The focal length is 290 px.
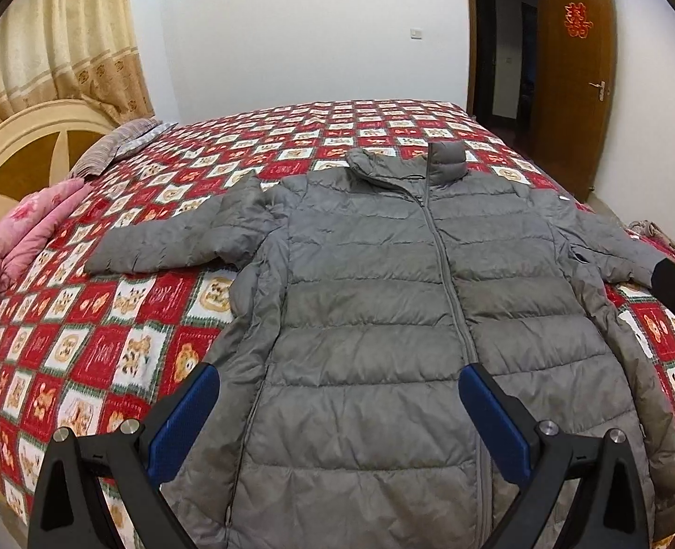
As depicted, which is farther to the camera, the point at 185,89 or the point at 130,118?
the point at 185,89

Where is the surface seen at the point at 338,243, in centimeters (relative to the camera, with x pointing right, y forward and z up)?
(0.1, 33.8, 3.6)

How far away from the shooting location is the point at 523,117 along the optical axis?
282.2 cm

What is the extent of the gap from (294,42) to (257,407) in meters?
2.25

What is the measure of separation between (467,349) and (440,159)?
311 millimetres

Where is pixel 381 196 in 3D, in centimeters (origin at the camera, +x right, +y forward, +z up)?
(6.5, 41.4, 11.5)

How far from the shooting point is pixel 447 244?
31.6cm

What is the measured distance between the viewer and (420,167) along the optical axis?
0.49m

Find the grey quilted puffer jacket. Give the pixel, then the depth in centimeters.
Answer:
(373,315), 25.0 centimeters

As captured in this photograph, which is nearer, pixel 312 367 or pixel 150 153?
pixel 312 367

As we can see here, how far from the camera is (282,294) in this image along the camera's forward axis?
0.920ft

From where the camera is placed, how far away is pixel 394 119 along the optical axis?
0.83m

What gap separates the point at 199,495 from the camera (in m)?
0.14

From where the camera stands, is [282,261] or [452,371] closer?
[452,371]

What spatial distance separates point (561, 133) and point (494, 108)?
1774mm

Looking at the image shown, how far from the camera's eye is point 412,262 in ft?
0.98

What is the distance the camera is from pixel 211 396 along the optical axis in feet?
0.32

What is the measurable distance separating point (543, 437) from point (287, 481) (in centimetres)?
16.5
